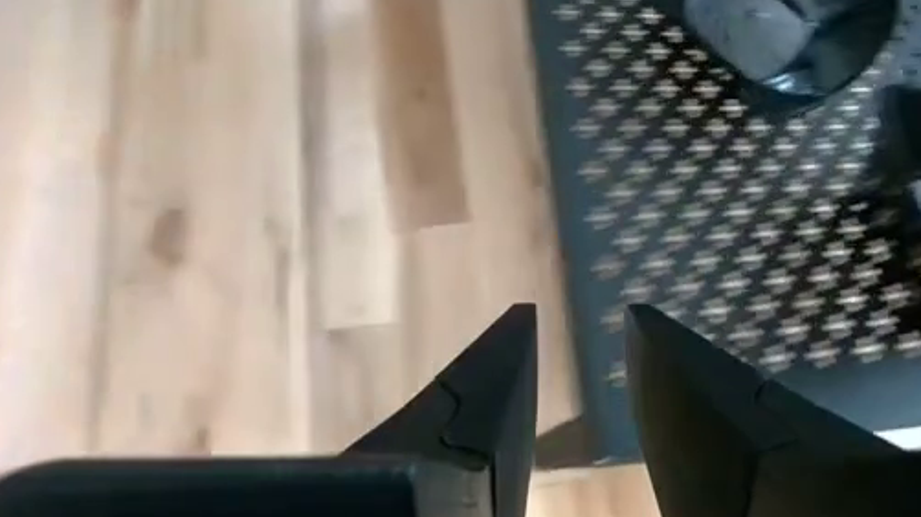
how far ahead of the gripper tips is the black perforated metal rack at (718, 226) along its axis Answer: 8.2 centimeters
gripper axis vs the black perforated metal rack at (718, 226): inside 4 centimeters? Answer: no
